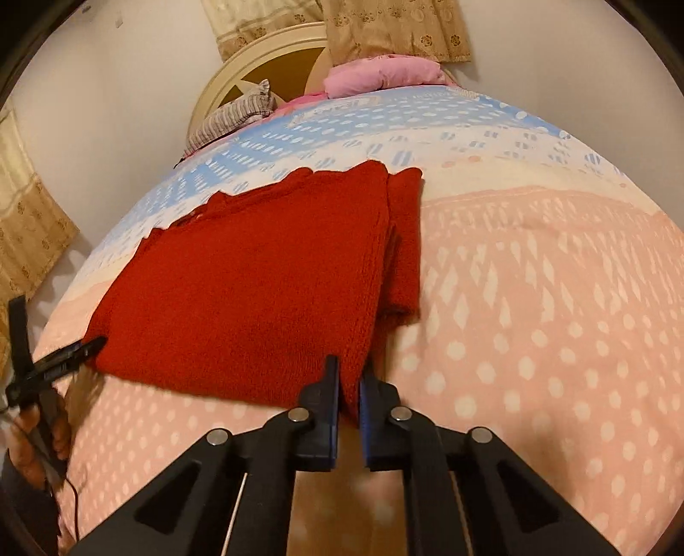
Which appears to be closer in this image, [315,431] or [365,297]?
[315,431]

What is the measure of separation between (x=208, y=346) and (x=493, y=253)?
0.195 meters

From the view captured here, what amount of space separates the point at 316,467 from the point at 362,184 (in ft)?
0.736

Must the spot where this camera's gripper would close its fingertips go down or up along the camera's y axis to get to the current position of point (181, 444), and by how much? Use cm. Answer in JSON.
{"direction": "down", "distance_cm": 5.5}

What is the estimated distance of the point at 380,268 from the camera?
0.463ft

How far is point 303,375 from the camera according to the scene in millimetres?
121

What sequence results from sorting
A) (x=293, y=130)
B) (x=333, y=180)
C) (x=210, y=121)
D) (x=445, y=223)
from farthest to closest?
(x=210, y=121) > (x=293, y=130) > (x=333, y=180) > (x=445, y=223)

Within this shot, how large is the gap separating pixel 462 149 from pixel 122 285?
47.1 centimetres

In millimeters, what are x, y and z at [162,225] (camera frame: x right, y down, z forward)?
(-348, -133, 404)

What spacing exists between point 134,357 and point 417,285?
22.6 centimetres

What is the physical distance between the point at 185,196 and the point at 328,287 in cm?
54.5

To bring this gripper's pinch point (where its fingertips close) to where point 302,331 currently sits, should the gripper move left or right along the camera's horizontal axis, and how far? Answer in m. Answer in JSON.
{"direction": "left", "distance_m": 0.022}

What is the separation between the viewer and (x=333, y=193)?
0.763 ft

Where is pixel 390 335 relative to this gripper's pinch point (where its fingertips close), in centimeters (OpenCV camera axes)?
(2.3, -1.5, 0.6)

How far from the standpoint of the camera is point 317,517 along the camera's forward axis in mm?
84

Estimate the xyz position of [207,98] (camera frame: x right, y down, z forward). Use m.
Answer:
(-0.929, -1.340, 1.234)

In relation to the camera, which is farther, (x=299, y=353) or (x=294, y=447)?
(x=299, y=353)

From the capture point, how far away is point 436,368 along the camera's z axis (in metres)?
0.114

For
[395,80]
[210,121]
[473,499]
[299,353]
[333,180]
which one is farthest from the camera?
[210,121]

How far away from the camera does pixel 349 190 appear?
227 mm

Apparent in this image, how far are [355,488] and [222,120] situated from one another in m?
1.677

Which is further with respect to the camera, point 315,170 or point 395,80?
point 395,80

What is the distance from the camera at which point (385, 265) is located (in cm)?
15.0

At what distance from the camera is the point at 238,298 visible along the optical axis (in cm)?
16.6

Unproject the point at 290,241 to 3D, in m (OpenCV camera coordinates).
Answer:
(-0.040, -0.040, 0.191)

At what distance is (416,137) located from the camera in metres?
0.328

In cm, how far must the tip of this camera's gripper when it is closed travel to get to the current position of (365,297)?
3.7
